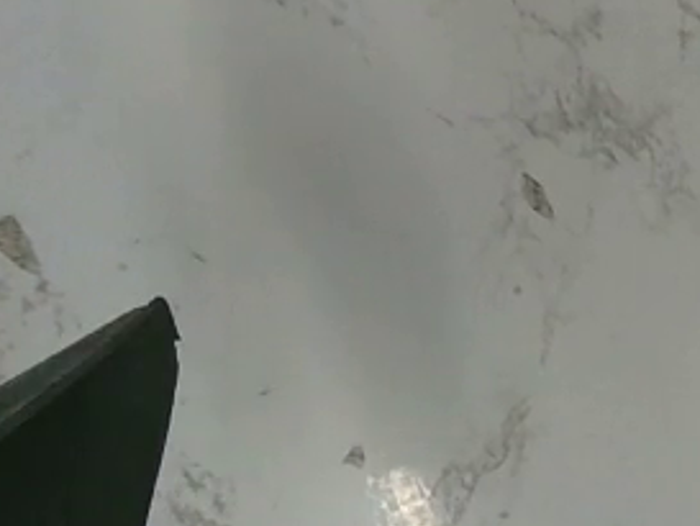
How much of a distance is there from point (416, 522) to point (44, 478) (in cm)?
15.8

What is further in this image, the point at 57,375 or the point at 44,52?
the point at 44,52

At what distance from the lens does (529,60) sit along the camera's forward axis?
0.26 m

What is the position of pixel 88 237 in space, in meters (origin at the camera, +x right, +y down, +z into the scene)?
(-0.061, -0.006, 0.245)

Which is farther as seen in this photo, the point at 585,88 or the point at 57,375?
the point at 585,88

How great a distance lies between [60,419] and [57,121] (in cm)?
14.5

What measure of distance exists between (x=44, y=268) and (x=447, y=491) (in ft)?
0.37

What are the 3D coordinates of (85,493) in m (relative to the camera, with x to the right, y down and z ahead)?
(-0.030, 0.026, 0.122)

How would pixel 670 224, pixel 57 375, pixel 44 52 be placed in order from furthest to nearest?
pixel 670 224, pixel 44 52, pixel 57 375

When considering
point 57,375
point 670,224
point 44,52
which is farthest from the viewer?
point 670,224

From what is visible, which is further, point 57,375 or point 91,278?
point 91,278

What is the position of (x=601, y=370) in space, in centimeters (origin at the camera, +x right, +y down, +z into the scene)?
(6.7, 2.9, 26.2)

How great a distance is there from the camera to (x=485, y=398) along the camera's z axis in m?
0.26

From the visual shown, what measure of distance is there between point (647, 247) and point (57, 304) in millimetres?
150

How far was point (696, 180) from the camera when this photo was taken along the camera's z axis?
0.27 m

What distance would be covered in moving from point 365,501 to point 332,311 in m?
0.05

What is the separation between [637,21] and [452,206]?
0.07m

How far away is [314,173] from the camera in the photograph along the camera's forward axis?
25.3 cm

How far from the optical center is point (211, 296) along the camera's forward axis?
24.9cm

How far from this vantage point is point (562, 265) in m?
0.26

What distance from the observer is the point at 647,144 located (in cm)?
26.5

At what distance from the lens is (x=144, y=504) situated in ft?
0.47

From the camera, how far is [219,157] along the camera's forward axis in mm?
250
